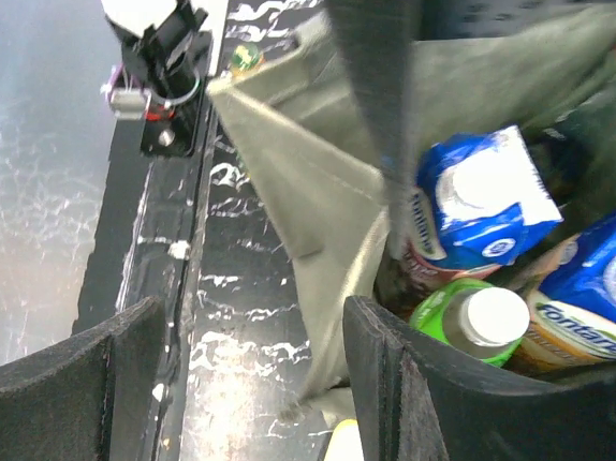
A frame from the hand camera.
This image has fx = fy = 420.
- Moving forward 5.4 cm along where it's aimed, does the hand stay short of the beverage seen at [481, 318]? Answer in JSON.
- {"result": false}
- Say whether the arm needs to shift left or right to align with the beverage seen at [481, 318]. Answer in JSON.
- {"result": "right"}
